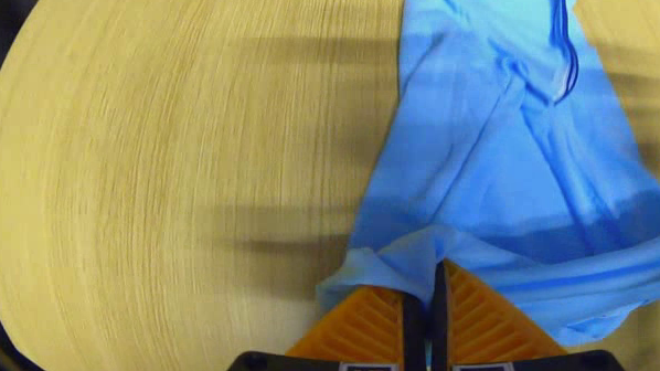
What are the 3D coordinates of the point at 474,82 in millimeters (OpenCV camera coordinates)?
(102, -84, 227)

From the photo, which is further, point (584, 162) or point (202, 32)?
point (202, 32)

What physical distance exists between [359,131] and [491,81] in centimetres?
10.7

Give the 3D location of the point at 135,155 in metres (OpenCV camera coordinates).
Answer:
(-0.155, -0.018, 0.246)

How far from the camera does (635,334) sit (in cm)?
17.6

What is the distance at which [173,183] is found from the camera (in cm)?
23.7

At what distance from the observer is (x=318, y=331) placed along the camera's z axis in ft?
0.347

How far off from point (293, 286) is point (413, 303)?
11.0 centimetres

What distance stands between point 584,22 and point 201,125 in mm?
372

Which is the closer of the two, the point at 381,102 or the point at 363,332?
the point at 363,332

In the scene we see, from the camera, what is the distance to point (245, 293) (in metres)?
0.216

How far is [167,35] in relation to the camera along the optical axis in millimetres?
277

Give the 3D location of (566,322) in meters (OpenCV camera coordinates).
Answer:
(0.121, 0.095, 0.151)

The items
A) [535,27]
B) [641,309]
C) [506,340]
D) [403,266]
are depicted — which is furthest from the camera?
[535,27]

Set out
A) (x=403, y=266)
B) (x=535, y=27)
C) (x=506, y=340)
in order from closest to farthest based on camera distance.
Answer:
(x=506, y=340)
(x=403, y=266)
(x=535, y=27)

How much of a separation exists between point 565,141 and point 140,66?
1.169 feet

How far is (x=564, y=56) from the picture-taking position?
226 millimetres

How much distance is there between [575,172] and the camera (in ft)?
0.651

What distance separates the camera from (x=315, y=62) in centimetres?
25.5

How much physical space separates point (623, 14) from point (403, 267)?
402mm

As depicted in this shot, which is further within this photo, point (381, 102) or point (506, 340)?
point (381, 102)

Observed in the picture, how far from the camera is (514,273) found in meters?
0.154

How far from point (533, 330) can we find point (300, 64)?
24.4 centimetres
